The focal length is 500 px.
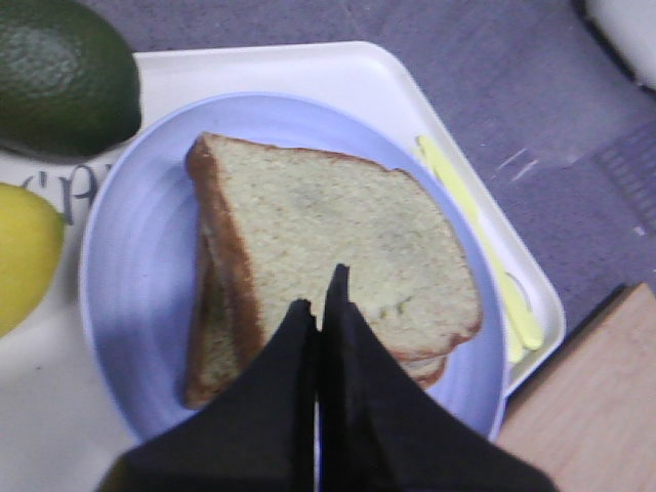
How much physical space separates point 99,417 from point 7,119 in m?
0.121

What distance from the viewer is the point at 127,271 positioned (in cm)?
22.7

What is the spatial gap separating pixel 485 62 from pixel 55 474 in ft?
1.661

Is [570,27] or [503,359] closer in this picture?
[503,359]

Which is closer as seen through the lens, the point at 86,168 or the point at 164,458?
the point at 164,458

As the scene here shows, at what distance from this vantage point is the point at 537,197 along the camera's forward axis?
0.449 m

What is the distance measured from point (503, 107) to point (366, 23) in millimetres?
162

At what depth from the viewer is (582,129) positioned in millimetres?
567

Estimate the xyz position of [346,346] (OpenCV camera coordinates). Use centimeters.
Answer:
(0.3, 2.4, 9.7)

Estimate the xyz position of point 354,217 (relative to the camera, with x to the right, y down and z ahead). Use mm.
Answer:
(12, -3, 234)

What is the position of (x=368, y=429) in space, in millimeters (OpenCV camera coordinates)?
(5, 29, 70)

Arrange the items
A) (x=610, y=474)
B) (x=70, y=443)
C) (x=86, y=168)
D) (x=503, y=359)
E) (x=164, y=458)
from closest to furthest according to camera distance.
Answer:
(x=164, y=458)
(x=70, y=443)
(x=86, y=168)
(x=503, y=359)
(x=610, y=474)

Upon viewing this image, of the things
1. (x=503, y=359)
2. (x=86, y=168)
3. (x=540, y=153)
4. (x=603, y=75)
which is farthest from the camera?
(x=603, y=75)

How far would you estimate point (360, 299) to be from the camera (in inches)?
8.08

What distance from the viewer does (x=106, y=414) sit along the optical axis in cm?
19.9

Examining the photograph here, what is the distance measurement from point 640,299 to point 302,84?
0.318 meters

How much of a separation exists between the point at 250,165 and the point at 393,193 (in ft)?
0.276

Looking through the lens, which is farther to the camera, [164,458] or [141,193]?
[141,193]

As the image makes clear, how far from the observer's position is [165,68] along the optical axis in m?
0.296

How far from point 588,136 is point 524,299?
29.7 cm

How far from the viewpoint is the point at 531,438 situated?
11.13 inches

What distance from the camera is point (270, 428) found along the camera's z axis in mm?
67

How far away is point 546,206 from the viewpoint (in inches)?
17.67
